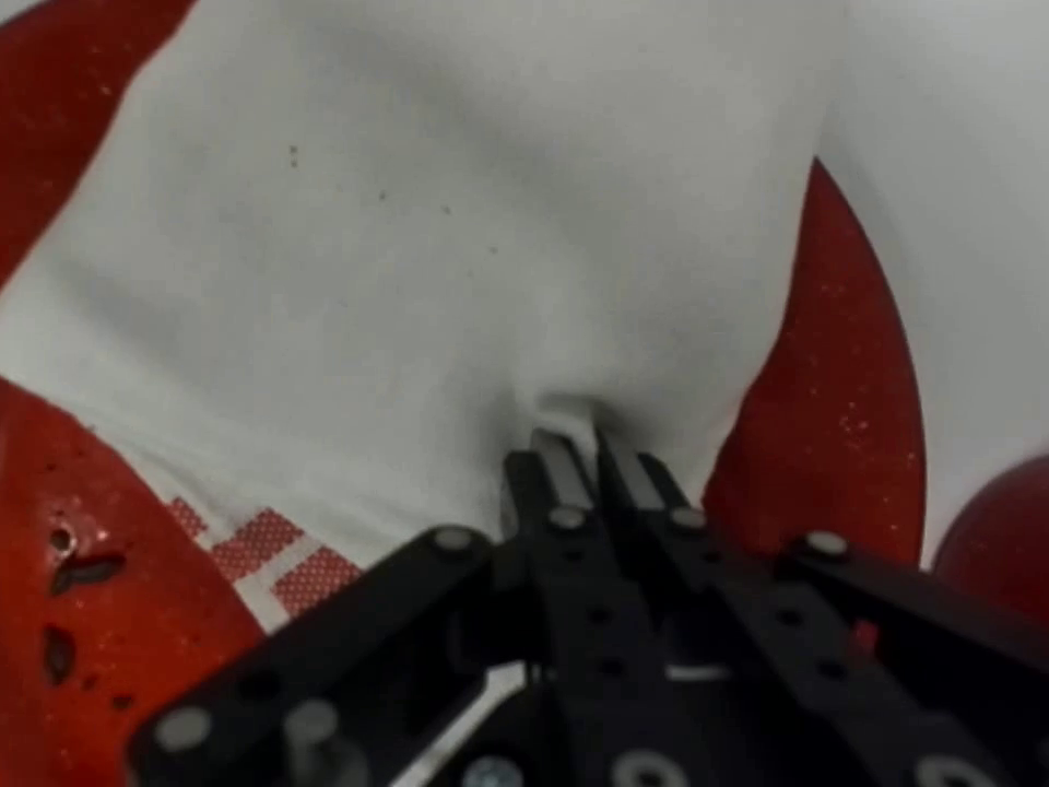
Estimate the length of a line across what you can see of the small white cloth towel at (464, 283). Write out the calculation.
Real size ≈ 16.0 cm
Endpoints: (9, 283), (787, 283)
Size in pixels = 787 - 9 = 778 px
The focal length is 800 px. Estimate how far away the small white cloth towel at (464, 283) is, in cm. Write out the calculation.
Depth = focal length · real size / size in pixels = 800 · 16.0 / 778 = 16.5 cm
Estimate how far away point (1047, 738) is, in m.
0.098
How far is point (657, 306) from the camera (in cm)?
16.6
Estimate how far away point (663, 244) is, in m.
0.165
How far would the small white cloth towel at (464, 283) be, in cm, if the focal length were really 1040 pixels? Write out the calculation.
Depth = focal length · real size / size in pixels = 1040 · 16.0 / 778 = 21.4 cm
